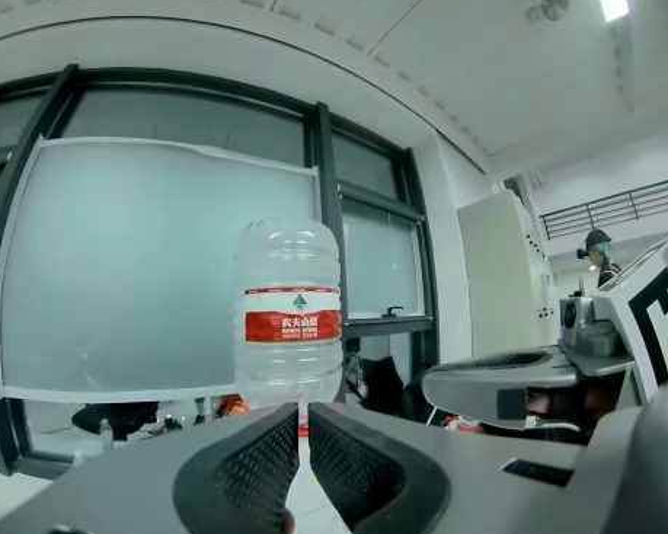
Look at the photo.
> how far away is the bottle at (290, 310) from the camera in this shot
Depth: 368 mm.
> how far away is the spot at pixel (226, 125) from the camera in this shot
Depth: 1096 mm.
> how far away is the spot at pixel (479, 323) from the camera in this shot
Depth: 1303 mm.
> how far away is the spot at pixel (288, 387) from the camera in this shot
Depth: 349 mm.
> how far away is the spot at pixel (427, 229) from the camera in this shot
Depth: 1659 mm.
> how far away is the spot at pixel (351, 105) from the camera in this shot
Depth: 1445 mm.
